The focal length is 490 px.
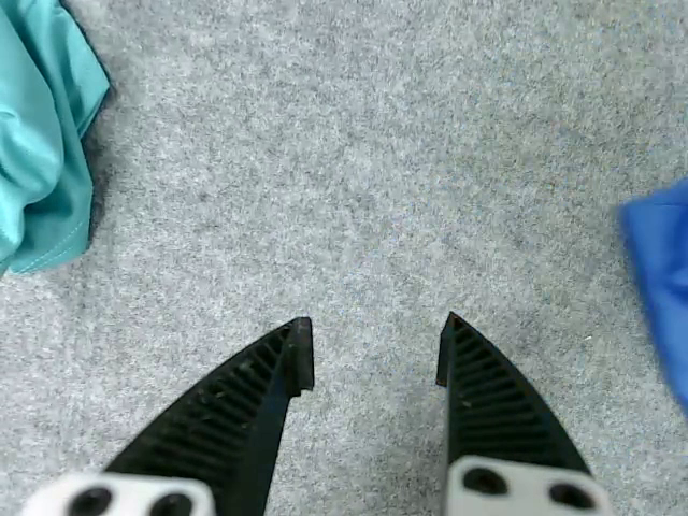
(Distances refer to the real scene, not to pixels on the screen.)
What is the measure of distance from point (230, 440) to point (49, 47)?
187 mm

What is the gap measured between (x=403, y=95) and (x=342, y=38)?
37 millimetres

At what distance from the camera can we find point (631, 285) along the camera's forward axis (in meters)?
0.25

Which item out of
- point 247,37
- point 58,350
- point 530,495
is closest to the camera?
point 530,495

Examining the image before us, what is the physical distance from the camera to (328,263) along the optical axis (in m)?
0.24

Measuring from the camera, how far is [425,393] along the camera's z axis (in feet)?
0.86

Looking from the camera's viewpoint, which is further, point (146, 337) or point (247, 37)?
point (146, 337)

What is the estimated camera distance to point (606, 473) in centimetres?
27.9

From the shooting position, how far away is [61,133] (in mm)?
199

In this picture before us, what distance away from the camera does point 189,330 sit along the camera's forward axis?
0.25m

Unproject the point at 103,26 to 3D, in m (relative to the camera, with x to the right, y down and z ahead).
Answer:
(-0.097, -0.096, 0.209)

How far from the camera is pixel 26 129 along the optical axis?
0.591ft

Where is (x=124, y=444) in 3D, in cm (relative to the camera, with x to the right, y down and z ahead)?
(-11.0, 10.1, 26.0)

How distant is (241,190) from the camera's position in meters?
0.23

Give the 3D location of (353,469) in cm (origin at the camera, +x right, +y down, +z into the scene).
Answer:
(1.1, 12.0, 27.1)

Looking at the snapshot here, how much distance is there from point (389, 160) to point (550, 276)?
0.335 ft

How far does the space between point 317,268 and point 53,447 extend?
0.557 feet

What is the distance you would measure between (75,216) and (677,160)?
11.06 inches

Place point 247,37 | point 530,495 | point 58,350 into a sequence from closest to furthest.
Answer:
point 530,495 < point 247,37 < point 58,350

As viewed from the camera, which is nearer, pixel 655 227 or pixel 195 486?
pixel 195 486

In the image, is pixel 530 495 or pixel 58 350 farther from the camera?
pixel 58 350

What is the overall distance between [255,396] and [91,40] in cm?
18.4

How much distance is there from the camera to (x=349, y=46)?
0.712 feet
